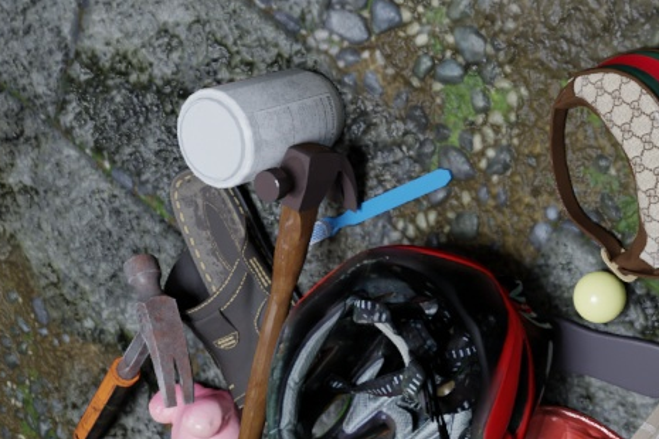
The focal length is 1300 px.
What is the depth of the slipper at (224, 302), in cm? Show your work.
Opposite edges: (246, 189), (236, 402)
Actual size parallel to the image plane ~ 19.5 cm
Apparent size = sqrt((246 - 236)**2 + (402 - 189)**2) = 213 px
Depth = focal length * actual size / apparent size = 1300 * 19.5 / 213 = 119.0 cm
